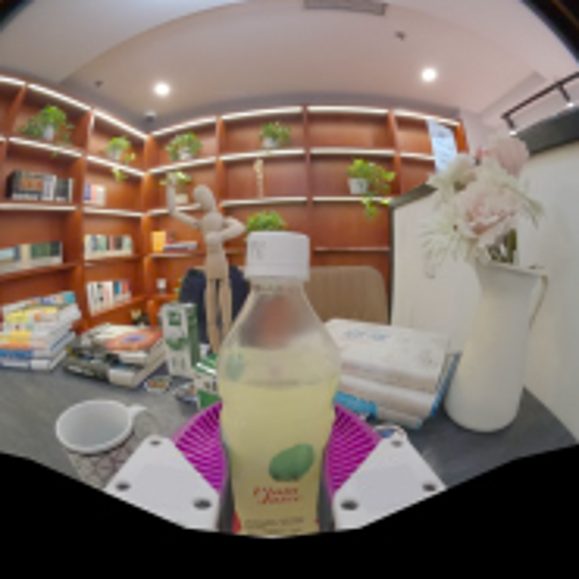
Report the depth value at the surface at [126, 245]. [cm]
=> 226.2 cm
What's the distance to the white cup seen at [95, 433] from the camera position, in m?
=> 0.176 m
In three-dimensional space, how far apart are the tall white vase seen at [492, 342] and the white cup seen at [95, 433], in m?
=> 0.428 m
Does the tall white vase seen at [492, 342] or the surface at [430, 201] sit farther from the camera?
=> The surface at [430, 201]
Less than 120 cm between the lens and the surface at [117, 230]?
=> Nope
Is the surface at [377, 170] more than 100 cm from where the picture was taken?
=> Yep
